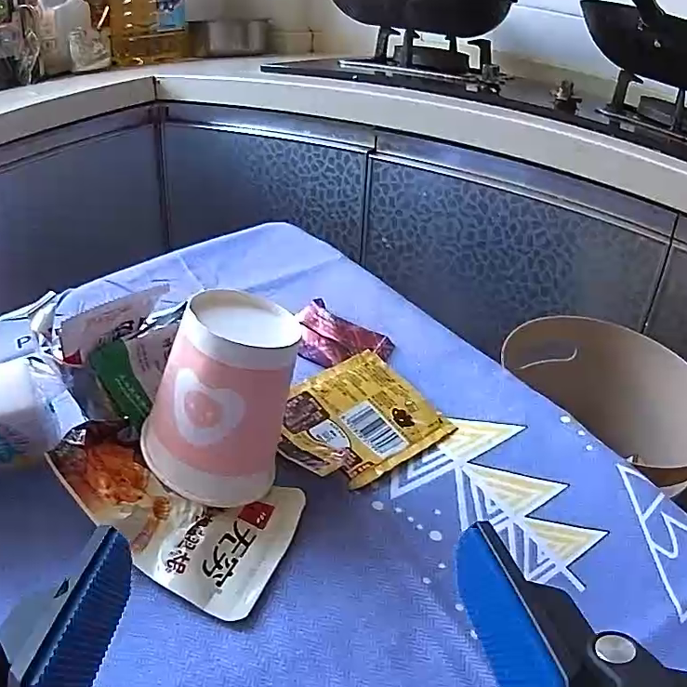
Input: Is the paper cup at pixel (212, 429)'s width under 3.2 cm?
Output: Nope.
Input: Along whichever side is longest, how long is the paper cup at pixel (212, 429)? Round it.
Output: Roughly 10 cm.
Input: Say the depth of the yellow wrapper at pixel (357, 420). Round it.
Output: Roughly 32 cm.
